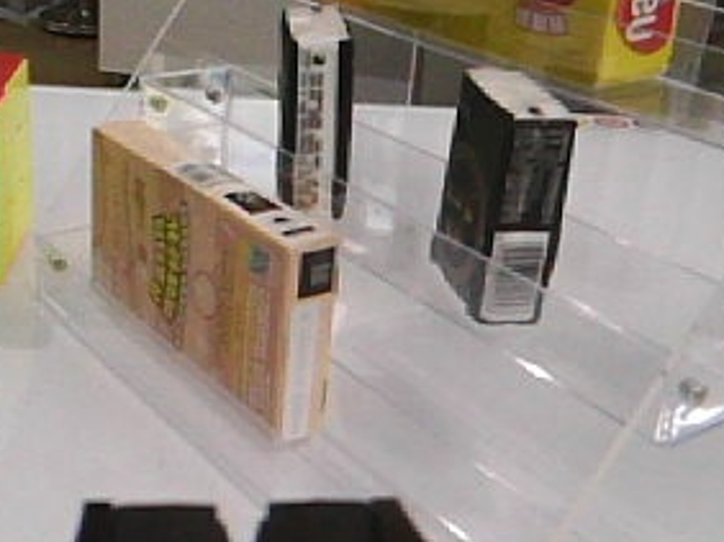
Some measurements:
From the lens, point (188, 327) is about 0.515 m away.
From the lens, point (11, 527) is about 0.426 m away.
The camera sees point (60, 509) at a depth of 0.439 m.
